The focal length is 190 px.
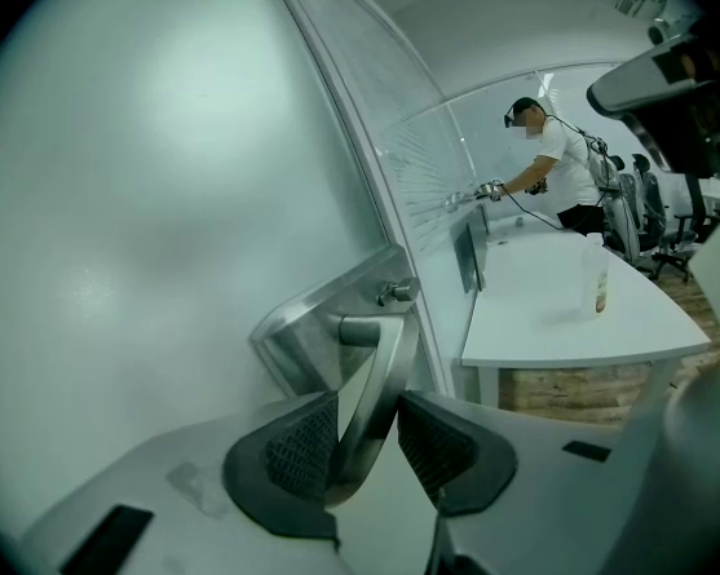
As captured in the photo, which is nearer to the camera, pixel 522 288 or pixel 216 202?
pixel 216 202

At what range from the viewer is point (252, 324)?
0.395 ft

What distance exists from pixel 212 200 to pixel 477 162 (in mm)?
2804

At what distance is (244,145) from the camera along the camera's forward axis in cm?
12.4

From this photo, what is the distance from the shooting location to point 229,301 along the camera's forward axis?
0.112 metres

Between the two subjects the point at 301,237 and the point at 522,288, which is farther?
the point at 522,288

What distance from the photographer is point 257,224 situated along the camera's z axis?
0.434ft

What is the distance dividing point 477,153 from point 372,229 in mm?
2672

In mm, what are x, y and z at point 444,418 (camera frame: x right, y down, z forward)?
(31, 48, 60)

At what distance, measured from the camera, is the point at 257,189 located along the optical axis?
133 millimetres

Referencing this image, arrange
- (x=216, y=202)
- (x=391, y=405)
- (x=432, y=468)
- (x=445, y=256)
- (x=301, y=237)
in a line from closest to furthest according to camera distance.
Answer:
(x=432, y=468) < (x=391, y=405) < (x=216, y=202) < (x=301, y=237) < (x=445, y=256)

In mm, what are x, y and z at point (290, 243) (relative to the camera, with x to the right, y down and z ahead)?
(-56, -36, 153)

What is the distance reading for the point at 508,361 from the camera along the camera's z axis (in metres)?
0.325

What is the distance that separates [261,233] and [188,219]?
0.051 metres

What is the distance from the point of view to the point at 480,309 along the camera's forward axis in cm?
53.3

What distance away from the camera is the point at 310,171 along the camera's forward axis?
6.91 inches

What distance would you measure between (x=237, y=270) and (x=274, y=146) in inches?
4.59

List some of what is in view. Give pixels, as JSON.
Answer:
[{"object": "steel lever handle", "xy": [381, 370]}]
